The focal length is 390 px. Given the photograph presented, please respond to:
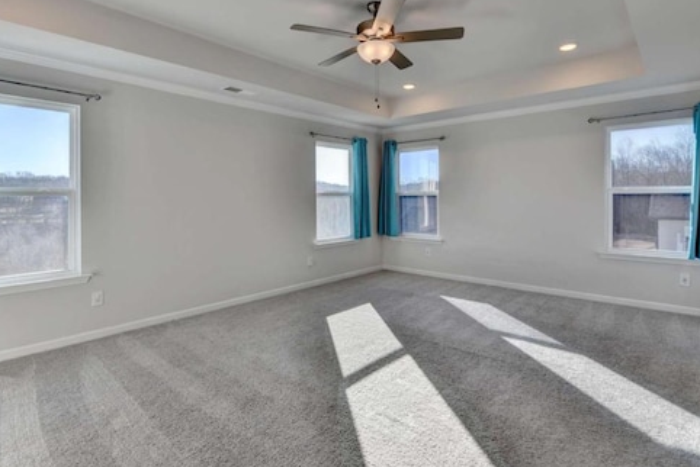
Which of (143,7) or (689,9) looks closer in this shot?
(689,9)

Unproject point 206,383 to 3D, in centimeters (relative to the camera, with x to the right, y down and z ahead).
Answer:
(-97, 102, 284)

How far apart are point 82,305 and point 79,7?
247 centimetres

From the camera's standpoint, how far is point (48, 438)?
7.52 ft

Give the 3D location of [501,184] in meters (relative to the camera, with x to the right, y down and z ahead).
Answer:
(2.10, -0.68, 5.11)

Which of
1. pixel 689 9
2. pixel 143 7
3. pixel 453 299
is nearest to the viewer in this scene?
pixel 689 9

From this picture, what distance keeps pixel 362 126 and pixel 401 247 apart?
208cm

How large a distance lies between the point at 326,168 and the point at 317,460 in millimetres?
4263

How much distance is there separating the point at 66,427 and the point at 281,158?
3.47 metres

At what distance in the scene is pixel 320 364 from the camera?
3.08 m

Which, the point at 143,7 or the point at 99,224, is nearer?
the point at 143,7

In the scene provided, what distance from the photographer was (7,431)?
237 cm

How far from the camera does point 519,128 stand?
4.88 metres

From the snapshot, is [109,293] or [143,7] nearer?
[143,7]

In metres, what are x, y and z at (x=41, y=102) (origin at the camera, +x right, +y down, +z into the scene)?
(-2.57, -1.12, 3.38)

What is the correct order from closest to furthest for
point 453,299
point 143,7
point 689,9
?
point 689,9
point 143,7
point 453,299

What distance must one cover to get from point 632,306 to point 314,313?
3.55m

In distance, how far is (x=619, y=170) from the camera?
416 cm

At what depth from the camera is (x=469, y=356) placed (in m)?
3.10

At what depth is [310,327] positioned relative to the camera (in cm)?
393

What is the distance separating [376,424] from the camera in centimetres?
226

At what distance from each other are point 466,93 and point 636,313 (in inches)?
125

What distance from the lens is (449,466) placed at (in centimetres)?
189
